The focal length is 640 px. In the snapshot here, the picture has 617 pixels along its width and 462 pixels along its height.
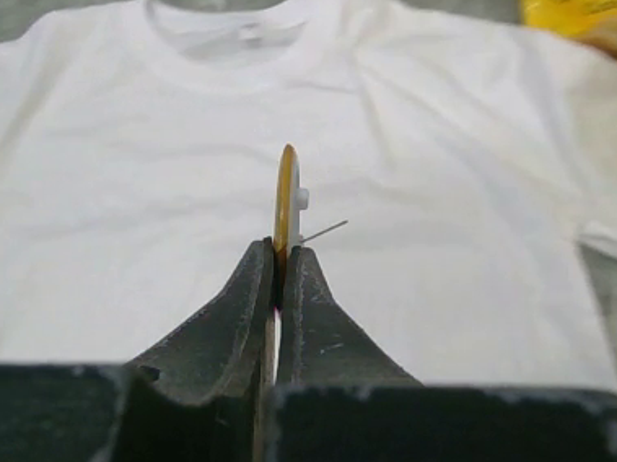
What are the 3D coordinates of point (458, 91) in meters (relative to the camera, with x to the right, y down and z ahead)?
(0.120, -0.112, 0.504)

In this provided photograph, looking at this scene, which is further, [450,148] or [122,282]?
[450,148]

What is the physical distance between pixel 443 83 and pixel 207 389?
0.471 metres

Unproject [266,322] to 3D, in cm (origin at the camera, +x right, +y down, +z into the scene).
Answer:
(-0.6, 1.4, 9.9)

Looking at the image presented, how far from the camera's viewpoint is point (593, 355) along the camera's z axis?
16.76 inches

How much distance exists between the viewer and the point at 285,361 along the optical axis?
8.4 centimetres

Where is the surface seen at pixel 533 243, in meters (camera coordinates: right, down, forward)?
(0.160, 0.008, 0.453)

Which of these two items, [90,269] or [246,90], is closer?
[90,269]

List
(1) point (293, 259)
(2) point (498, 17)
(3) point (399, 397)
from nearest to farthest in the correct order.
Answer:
(3) point (399, 397) → (1) point (293, 259) → (2) point (498, 17)

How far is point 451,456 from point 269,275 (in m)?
0.090

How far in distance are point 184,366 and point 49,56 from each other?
1.570 ft

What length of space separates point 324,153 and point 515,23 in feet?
0.703

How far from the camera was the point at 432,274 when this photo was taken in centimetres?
45.0

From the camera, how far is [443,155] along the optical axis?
1.586ft

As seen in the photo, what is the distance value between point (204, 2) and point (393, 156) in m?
0.209

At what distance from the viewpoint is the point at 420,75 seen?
1.667ft

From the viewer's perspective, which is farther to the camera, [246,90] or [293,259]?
[246,90]

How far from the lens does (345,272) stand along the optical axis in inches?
17.61

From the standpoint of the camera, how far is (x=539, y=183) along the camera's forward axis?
1.540ft

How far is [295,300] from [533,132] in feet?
1.440

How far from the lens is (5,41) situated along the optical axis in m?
0.499

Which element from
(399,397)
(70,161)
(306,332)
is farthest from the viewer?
(70,161)

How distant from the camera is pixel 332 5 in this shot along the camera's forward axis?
52.3 cm
